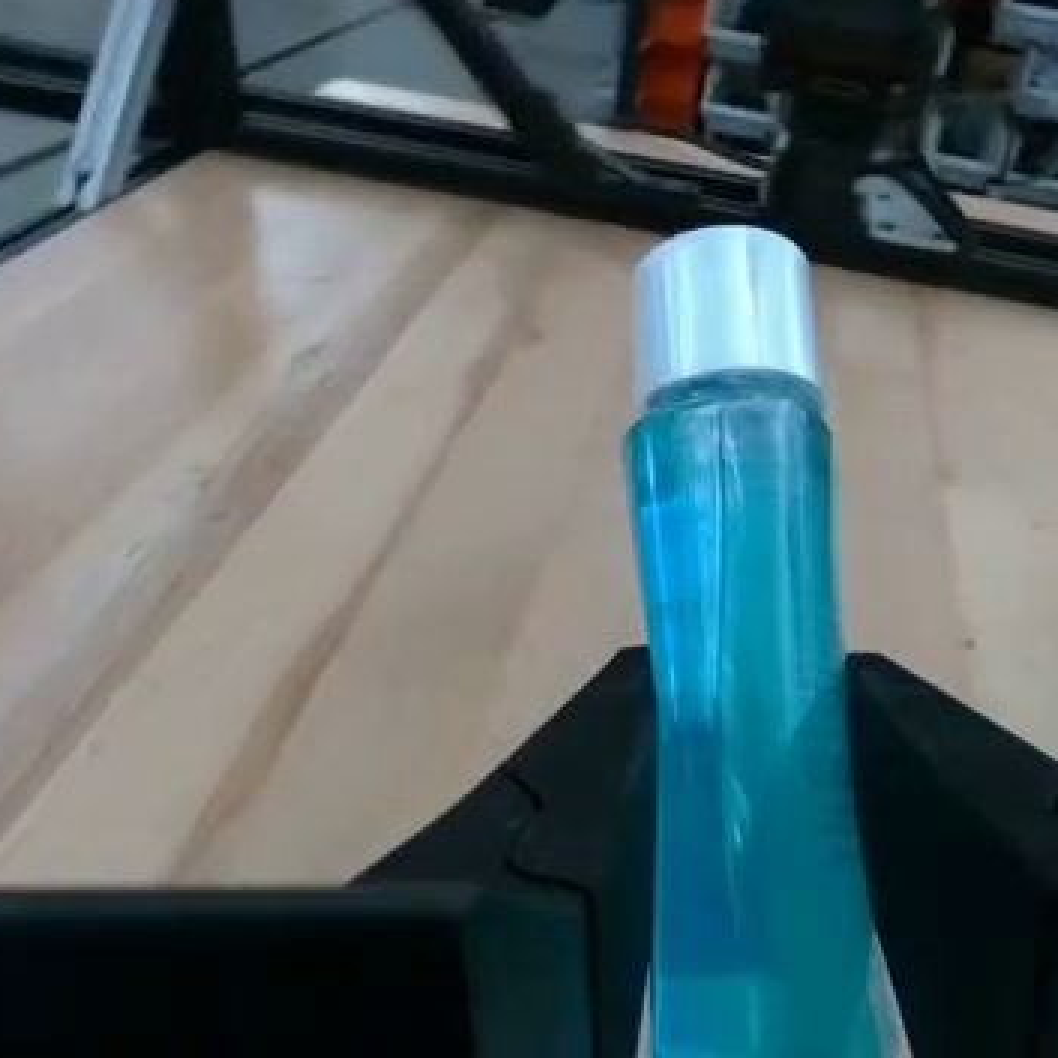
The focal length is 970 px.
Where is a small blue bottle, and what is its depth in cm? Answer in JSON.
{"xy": [759, 963], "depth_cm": 9.0}
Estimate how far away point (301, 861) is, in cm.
22.3
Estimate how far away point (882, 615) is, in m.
0.321
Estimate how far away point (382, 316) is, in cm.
43.8
